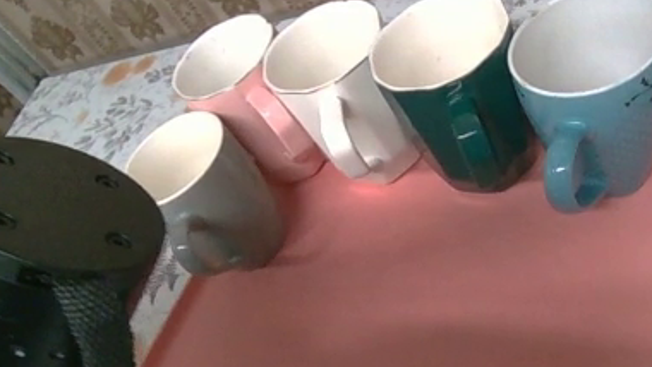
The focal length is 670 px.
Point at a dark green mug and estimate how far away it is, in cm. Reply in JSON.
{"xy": [441, 54], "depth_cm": 41.5}
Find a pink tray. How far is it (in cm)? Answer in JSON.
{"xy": [570, 348], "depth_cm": 36.8}
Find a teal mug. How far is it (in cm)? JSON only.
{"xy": [589, 62], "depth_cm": 38.2}
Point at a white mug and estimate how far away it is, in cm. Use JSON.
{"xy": [318, 59], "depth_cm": 45.0}
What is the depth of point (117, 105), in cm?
73.2
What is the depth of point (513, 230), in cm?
42.6
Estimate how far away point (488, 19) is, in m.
0.385
